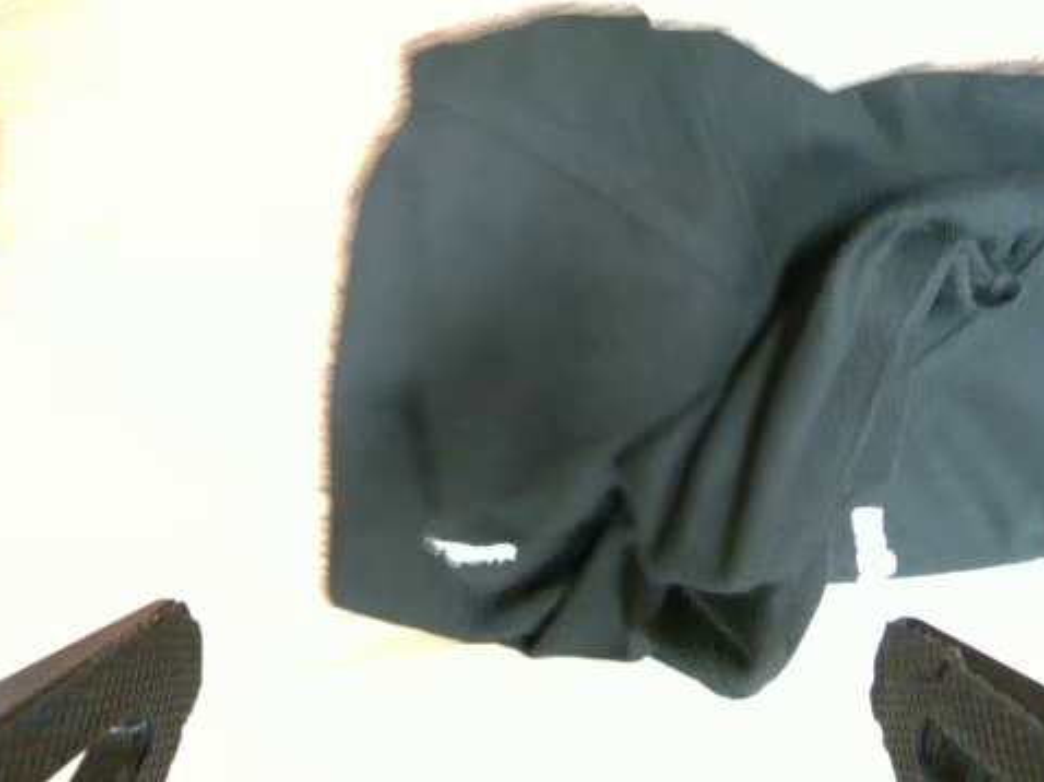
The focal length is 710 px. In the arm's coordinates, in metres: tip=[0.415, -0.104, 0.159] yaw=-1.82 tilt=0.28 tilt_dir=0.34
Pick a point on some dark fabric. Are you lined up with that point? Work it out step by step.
Dark fabric: pixel (750, 302)
Spot straight below the gripper: (614, 383)
Error right in the picture ~ 0.046 m
Error up in the picture ~ 0.030 m
Picture right, in the arm's axes = (cos(yaw), sin(yaw)) = (cos(-1.82), sin(-1.82)) = (-0.247, -0.969)
Picture up, in the arm's axes = (-sin(yaw), cos(yaw)) = (0.969, -0.247)
Move = error right * picture right + error up * picture up = 0.046 * (-0.247, -0.969) + 0.030 * (0.969, -0.247) = (0.018, -0.052) m
Goal = tip + move = (0.415, -0.104) + (0.018, -0.052) = (0.433, -0.156) m
Distance to move = sqrt(0.018**2 + (-0.052)**2) = 0.055 m
Lined up (within 0.02 m)? 0.055 >= 0.02, so no
